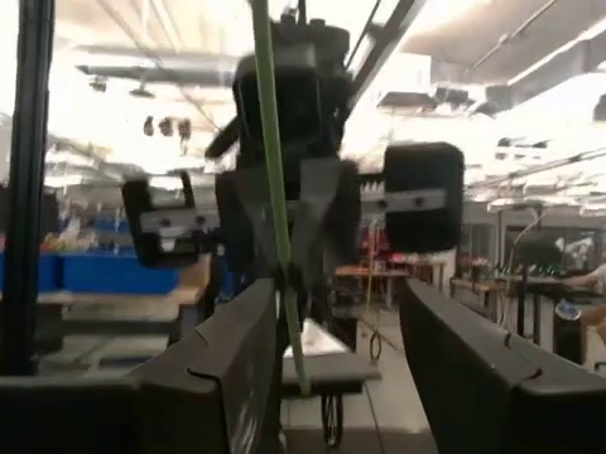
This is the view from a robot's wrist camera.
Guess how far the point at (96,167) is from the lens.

14 feet

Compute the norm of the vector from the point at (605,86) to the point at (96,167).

17 feet

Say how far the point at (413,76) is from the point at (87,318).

12 feet

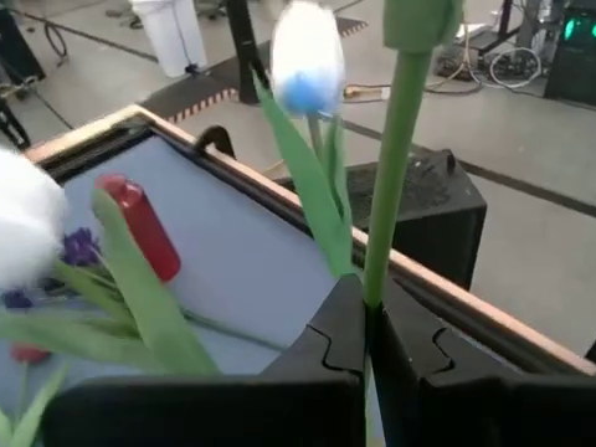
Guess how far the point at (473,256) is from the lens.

3 feet

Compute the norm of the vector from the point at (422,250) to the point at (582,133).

6 feet

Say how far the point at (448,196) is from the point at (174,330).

3 feet

